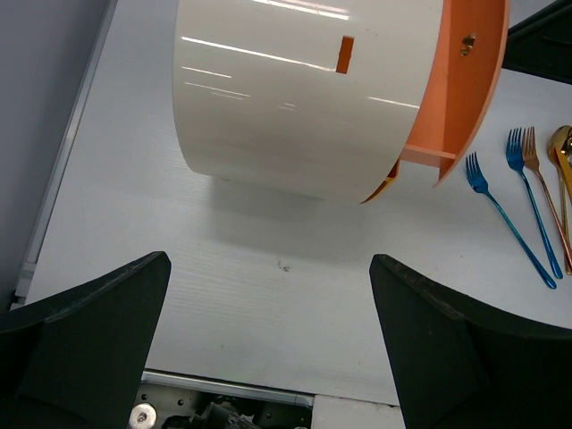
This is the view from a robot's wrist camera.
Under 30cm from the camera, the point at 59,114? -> No
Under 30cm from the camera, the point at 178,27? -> Yes
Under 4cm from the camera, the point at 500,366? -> No
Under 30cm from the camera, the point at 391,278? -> Yes
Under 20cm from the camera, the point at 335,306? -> No
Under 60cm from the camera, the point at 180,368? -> Yes
